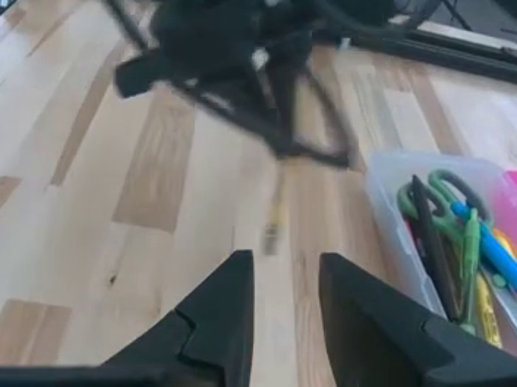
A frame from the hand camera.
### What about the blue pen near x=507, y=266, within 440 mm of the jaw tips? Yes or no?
Yes

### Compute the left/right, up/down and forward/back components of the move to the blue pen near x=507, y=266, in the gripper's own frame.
Right by 188 mm, down by 123 mm, forward by 217 mm

